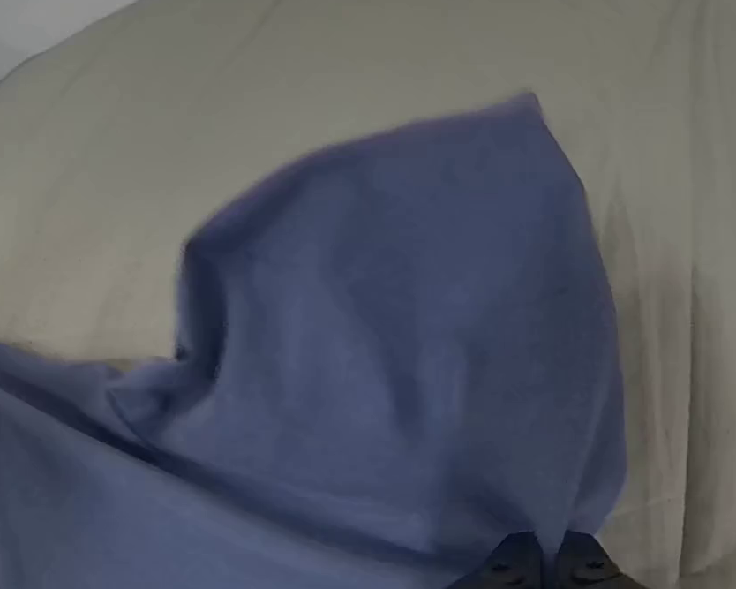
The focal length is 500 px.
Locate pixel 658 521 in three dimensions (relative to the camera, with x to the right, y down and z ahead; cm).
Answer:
(7.8, 6.6, 11.4)

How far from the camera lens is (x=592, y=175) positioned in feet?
0.61

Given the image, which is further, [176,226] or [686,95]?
[176,226]

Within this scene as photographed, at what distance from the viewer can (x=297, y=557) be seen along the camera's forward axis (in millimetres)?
152

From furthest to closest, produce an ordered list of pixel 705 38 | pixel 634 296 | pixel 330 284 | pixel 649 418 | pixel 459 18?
pixel 459 18 > pixel 705 38 > pixel 330 284 > pixel 634 296 > pixel 649 418

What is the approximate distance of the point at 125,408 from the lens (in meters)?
0.20

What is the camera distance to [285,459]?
16.5 cm

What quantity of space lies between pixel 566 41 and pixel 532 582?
272mm

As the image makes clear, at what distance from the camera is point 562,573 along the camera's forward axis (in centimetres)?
7.9

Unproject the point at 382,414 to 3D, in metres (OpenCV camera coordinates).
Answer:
(0.004, 0.038, 0.158)

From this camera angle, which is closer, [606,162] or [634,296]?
[634,296]

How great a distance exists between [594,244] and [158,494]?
189 mm

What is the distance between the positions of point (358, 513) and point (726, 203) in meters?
0.18

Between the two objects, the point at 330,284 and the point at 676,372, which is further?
the point at 330,284

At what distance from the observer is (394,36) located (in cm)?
30.7

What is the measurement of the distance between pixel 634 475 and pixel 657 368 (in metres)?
0.04

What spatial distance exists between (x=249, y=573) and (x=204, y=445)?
0.05m

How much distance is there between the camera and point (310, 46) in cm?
34.0

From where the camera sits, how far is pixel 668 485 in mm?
118

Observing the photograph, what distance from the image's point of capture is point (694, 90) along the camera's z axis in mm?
194

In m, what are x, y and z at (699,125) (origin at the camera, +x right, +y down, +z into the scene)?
(0.141, -0.080, 0.181)

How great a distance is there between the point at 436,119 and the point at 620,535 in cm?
19.8

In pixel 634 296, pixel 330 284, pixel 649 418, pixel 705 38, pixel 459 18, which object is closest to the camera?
pixel 649 418
